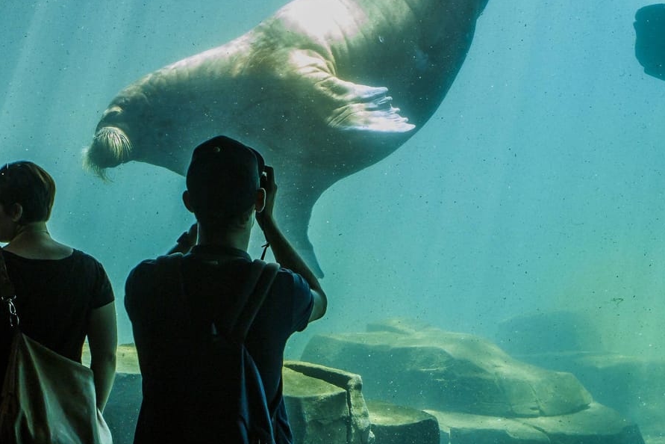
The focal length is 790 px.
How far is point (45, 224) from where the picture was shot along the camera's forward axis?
268 cm

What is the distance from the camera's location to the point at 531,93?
36592 mm

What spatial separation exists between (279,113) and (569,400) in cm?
737

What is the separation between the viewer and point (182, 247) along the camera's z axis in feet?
6.75

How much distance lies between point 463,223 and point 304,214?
1316 inches

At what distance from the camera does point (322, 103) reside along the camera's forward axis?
6963 mm

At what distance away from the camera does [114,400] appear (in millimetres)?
5358

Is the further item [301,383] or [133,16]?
[133,16]

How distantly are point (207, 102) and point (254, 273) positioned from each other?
18.8ft

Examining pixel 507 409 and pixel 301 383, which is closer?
pixel 301 383

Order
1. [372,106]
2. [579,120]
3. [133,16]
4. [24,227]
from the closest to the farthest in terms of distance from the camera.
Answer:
[24,227], [372,106], [133,16], [579,120]

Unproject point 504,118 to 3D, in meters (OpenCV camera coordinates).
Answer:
(8.87, -5.27, 40.14)

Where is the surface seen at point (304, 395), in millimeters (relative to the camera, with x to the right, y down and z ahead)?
(-168, 1093, 4966)

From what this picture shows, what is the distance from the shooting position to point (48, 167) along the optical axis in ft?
133

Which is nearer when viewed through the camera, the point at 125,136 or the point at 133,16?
the point at 125,136

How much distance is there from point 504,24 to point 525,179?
477 inches

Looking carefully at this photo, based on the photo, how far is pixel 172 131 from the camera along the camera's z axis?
7641mm

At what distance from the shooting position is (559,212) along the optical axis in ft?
139

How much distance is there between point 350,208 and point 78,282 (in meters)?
45.7

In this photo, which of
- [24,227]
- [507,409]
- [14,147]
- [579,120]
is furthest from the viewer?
[14,147]

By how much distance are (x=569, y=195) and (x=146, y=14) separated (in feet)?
74.9

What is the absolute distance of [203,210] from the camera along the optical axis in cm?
190

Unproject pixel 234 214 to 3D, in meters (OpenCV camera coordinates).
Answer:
(-0.23, -0.02, 1.93)
